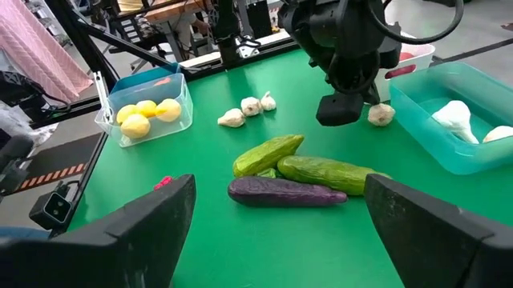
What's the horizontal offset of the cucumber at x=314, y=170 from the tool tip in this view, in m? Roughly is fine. Right by 0.07 metres
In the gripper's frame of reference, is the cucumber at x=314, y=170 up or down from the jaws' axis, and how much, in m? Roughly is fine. Down by 0.12 metres
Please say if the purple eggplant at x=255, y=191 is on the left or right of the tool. Left
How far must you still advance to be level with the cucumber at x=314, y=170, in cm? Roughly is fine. 25 centimetres
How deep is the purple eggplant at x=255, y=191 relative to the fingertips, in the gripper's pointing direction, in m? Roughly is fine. 0.23 metres
